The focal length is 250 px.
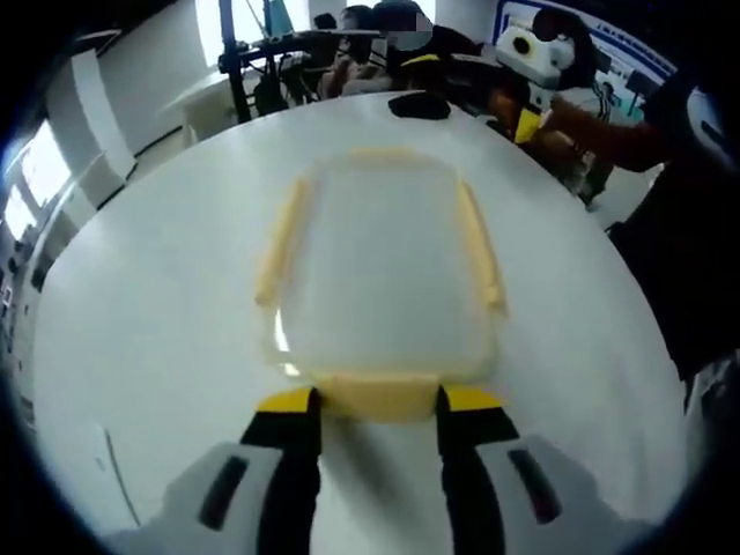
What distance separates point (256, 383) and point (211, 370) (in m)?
0.036

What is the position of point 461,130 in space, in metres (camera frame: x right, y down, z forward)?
(0.124, -0.207, 0.282)

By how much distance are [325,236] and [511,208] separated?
0.556 feet

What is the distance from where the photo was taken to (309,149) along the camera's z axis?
0.807 ft

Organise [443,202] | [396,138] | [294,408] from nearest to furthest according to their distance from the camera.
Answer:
1. [294,408]
2. [443,202]
3. [396,138]

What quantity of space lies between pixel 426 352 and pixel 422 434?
0.047m

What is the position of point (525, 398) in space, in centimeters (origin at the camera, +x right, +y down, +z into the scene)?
(9.2, 7.4, 11.4)

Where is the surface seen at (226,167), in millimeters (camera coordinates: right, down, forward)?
(-186, -138, 242)

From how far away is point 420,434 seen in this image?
108 millimetres

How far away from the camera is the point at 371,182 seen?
20.8 centimetres

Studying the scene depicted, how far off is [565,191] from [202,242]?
406 millimetres

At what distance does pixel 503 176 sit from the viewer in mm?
224

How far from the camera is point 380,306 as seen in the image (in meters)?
0.146

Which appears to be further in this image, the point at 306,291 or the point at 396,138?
the point at 396,138

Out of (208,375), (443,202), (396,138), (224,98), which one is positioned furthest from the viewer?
(224,98)

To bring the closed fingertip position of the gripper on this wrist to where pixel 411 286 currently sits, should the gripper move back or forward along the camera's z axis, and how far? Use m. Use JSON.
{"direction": "forward", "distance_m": 0.029}

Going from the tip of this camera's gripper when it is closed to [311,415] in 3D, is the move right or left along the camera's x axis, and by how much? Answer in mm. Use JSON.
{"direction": "left", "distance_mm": 22}

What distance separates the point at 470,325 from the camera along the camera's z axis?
0.139m

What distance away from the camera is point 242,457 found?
0.171ft

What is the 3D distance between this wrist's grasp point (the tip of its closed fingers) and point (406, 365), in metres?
0.020

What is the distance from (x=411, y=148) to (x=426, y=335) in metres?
0.209

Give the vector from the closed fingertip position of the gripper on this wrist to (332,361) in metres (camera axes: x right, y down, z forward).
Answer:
(-0.021, -0.004, 0.004)

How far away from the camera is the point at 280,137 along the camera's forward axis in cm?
27.2

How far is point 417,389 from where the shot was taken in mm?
113

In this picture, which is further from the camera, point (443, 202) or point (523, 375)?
point (443, 202)

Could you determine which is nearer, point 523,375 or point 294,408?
point 294,408

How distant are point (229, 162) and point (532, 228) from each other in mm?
352
